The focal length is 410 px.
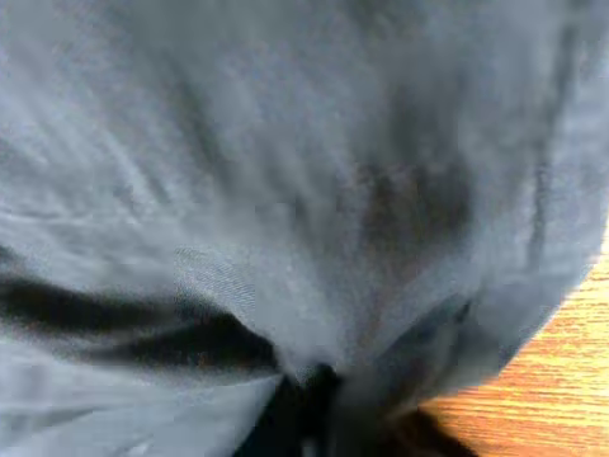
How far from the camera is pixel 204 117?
0.211 ft

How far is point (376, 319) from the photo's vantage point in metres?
0.075

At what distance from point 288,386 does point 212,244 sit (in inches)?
1.24

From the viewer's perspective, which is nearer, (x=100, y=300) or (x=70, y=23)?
(x=70, y=23)

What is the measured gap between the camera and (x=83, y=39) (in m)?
0.063

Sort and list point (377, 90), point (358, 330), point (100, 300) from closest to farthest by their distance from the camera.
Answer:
point (377, 90), point (358, 330), point (100, 300)

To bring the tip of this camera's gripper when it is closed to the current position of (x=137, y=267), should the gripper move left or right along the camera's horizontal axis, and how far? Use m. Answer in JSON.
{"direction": "left", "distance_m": 0.041}

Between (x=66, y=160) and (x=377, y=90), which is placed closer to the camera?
(x=377, y=90)

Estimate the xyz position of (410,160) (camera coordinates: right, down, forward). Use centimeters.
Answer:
(1.6, -1.0, 5.9)

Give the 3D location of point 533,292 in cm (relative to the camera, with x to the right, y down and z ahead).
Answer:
(3.8, 1.1, 6.6)

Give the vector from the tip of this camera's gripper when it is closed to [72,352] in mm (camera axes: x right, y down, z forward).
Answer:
(-62, -5, 8)

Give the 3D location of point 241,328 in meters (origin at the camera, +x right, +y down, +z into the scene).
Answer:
(-0.014, 0.022, 0.091)

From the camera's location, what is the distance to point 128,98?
2.59 inches

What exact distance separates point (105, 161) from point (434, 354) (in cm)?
7.0

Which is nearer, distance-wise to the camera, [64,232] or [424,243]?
[424,243]

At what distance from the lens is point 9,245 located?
95 mm

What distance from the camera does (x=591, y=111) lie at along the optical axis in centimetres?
4.9

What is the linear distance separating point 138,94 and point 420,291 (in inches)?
2.18

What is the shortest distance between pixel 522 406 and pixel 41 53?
11.0cm

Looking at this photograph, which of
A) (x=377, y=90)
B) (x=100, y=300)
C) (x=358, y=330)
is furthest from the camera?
(x=100, y=300)

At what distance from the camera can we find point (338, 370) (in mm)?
83

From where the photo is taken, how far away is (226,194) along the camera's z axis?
0.071 m

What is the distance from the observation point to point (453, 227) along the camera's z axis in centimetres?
6.2

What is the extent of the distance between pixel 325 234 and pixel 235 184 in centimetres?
1.7

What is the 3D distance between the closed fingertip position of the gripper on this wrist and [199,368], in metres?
0.030

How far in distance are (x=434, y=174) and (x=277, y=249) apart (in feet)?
0.099
